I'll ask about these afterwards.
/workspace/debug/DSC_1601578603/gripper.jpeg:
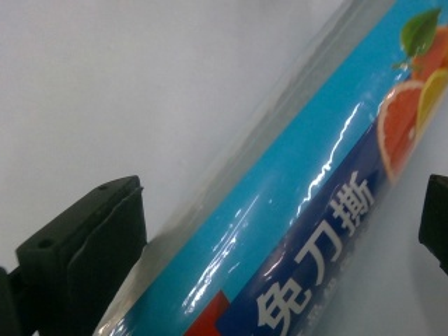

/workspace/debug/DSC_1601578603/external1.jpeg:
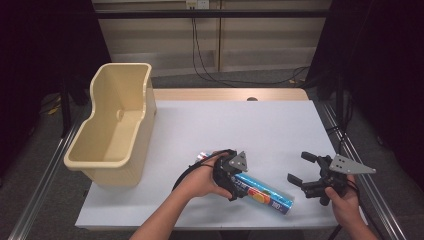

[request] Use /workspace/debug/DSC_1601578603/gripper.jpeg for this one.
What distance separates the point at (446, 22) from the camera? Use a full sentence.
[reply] The z-distance from the camera to the point at (446, 22) is 10.2 cm.
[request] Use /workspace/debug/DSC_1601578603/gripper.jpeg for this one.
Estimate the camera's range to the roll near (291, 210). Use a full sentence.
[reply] In camera coordinates, the roll near (291, 210) has a depth of 8.1 cm.
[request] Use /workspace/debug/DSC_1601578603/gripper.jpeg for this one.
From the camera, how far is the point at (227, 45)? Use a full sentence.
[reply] The depth of the point at (227, 45) is 18.4 cm.
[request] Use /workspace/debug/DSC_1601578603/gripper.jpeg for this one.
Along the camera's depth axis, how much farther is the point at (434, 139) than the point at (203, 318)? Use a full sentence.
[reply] The front-to-back separation from the point at (203, 318) back to the point at (434, 139) is 7.1 cm.
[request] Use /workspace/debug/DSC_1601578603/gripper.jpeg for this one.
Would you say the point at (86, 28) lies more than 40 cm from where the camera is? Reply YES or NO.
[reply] NO
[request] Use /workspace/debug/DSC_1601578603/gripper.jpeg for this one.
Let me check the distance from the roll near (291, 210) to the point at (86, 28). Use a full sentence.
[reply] The estimated distance from the point at (86, 28) to the roll near (291, 210) is 19.1 cm.
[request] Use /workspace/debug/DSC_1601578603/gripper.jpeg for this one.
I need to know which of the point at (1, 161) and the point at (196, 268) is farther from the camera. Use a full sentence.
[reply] Of the two, the point at (1, 161) and the point at (196, 268), the farther is the point at (1, 161).
